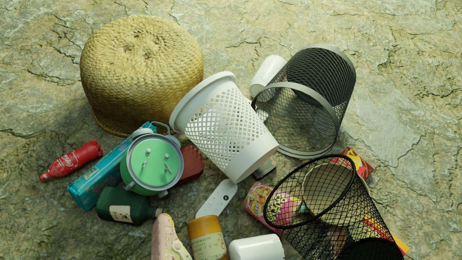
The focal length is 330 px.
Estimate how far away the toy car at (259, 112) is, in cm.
92.0
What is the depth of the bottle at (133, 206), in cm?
70.9
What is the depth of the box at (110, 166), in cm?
74.7
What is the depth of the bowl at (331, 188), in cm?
76.0
